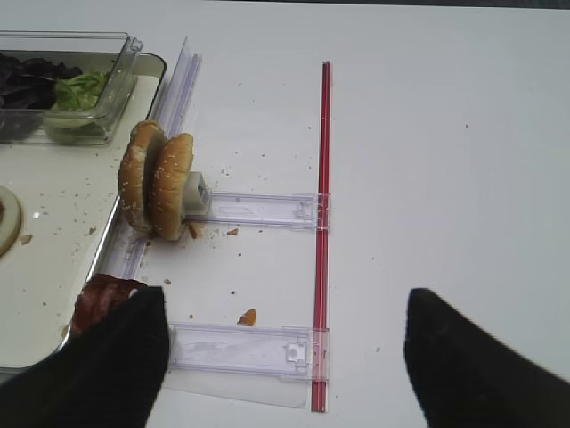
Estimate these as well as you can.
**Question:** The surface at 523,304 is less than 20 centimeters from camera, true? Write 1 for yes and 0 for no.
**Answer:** 0

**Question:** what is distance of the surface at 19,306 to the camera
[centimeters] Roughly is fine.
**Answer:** around 36 centimeters

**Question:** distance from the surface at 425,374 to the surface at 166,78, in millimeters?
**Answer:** around 496 millimeters

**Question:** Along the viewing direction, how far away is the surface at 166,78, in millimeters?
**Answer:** around 527 millimeters

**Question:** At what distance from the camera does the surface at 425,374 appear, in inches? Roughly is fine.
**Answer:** around 4 inches

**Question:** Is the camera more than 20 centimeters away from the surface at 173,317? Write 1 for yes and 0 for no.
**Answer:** 1

